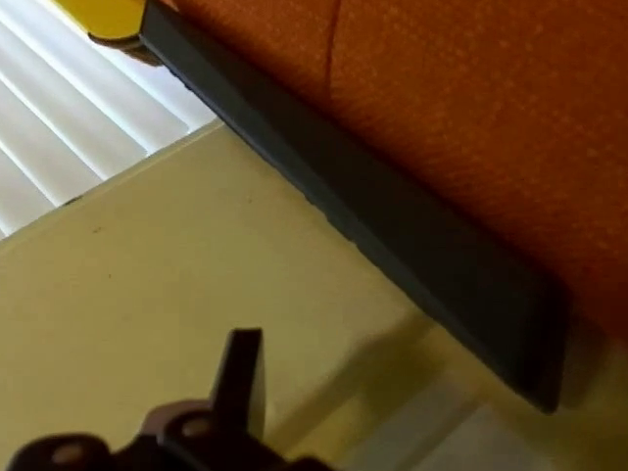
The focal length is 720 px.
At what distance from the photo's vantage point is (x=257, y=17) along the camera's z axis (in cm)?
21.7

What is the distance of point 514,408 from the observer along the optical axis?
0.203 metres

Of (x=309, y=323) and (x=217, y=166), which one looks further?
(x=217, y=166)

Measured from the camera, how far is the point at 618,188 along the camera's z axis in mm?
152

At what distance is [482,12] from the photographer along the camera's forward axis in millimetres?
163

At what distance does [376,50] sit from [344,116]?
26 mm

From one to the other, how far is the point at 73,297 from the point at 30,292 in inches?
0.58

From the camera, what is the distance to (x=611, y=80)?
148 millimetres

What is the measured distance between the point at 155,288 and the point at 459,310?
0.333 ft

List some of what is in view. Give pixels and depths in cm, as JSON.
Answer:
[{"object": "orange backrest", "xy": [624, 81], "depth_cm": 14.6}, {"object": "pale yellow wall", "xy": [16, 317], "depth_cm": 22.4}, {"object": "long dark bar", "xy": [369, 199], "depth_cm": 19.5}]

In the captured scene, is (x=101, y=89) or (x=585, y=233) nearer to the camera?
(x=585, y=233)

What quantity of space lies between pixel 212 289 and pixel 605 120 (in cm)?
12.9

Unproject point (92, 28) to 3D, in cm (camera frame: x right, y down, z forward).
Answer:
(-9.1, -8.5, 30.2)

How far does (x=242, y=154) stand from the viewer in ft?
0.899

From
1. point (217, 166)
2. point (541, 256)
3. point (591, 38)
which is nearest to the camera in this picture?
point (591, 38)

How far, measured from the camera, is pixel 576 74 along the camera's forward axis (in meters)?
0.152

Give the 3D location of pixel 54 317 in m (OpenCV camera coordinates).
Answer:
(-0.080, 0.026, 0.223)

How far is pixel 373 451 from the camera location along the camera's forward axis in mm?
196
